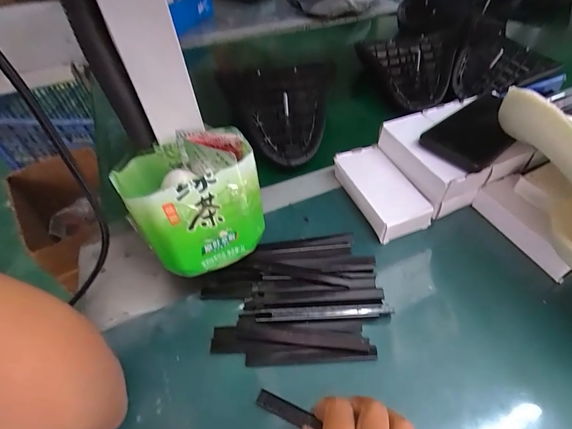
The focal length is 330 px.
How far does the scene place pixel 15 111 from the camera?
1.293 meters

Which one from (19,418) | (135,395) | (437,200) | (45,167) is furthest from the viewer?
(45,167)

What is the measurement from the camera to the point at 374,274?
32.1cm

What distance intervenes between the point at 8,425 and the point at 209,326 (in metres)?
0.146

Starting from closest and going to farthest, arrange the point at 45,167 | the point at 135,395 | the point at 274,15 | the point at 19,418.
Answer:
1. the point at 19,418
2. the point at 135,395
3. the point at 274,15
4. the point at 45,167

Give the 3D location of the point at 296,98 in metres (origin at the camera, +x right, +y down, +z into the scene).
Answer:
(0.017, -0.177, 0.499)

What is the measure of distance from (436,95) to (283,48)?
59.7 centimetres

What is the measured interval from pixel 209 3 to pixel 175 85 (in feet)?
2.502

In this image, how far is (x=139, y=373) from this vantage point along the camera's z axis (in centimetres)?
27.9

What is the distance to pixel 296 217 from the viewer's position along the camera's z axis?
389mm

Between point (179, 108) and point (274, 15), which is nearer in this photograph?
point (179, 108)

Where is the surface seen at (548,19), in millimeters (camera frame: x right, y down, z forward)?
(906, -672, 1048)

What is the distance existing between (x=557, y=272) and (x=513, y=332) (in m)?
0.108

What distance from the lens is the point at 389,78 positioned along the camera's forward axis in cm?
58.7

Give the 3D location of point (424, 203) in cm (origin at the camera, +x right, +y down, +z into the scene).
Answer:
(15.5, -1.2, 35.1)

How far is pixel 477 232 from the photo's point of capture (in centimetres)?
38.8

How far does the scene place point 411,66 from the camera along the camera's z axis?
0.590 meters

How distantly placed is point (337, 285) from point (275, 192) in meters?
0.161

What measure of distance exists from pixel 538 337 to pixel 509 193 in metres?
0.170

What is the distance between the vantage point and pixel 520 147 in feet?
1.174

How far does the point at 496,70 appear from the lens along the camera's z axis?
0.550 m

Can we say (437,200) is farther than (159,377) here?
Yes

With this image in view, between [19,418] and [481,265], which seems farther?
[481,265]
